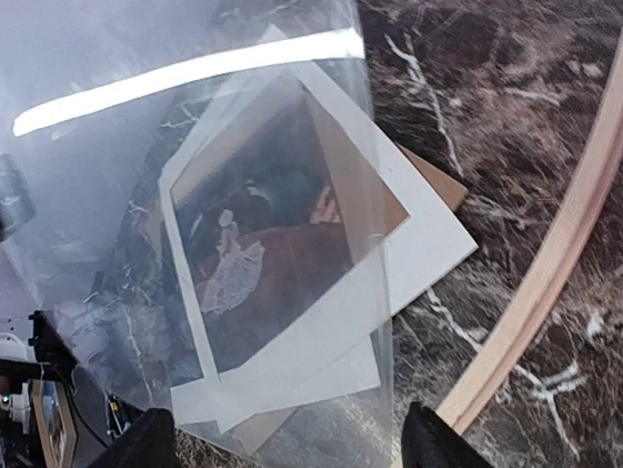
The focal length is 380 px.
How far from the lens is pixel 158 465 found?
3.42 inches

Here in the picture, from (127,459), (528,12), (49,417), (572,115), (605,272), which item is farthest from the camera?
(49,417)

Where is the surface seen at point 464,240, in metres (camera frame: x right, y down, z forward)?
(0.101, 0.004, 0.237)

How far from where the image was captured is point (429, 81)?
284mm

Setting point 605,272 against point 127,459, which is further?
point 605,272

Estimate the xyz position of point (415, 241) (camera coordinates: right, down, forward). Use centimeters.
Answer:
(7.3, 0.5, 26.0)

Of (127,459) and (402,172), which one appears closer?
(127,459)

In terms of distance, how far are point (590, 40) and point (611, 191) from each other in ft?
0.366

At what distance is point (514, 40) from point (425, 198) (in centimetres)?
14.4

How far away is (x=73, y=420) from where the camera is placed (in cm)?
70.0

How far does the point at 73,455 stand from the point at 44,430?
0.312m

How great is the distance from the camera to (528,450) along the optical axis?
0.581 ft

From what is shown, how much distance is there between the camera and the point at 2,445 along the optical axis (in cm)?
230.9

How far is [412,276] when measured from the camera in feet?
0.836

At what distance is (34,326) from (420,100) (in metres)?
0.631

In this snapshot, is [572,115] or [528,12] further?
[528,12]

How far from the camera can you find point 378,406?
0.826 ft

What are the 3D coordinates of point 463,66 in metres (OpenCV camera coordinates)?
(0.121, -0.131, 0.264)

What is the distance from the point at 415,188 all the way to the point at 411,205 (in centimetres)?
1.3

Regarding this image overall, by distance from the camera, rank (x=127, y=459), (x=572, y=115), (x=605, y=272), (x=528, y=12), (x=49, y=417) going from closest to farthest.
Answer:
1. (x=127, y=459)
2. (x=605, y=272)
3. (x=572, y=115)
4. (x=528, y=12)
5. (x=49, y=417)

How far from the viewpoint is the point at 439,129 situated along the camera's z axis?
27.1cm

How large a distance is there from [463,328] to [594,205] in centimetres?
11.3

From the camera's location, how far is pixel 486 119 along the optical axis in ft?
0.804
